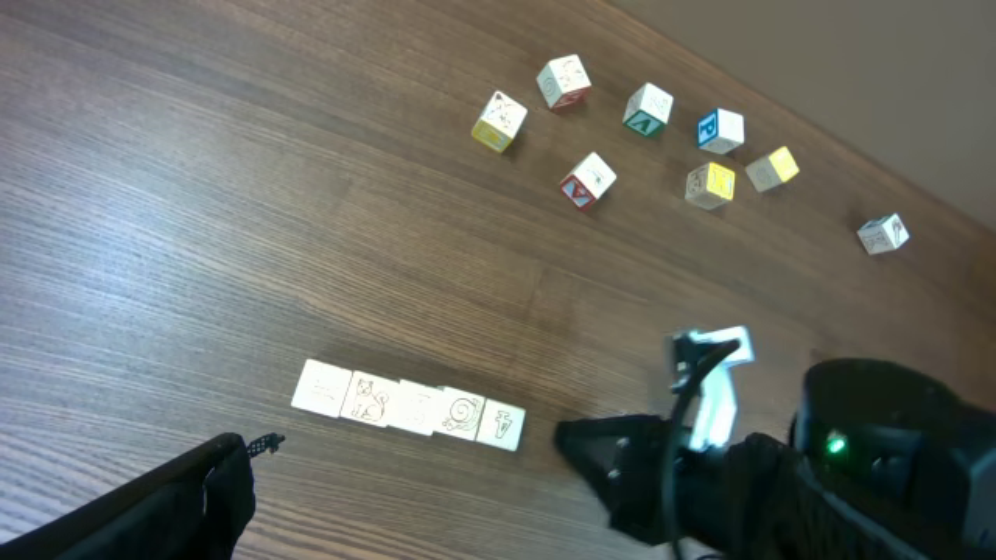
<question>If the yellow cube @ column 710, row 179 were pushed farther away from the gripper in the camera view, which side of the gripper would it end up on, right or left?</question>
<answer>Right.</answer>
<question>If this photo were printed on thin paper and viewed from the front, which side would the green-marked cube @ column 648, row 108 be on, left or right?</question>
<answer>Right.</answer>
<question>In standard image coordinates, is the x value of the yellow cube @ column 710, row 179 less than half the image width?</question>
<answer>No.</answer>
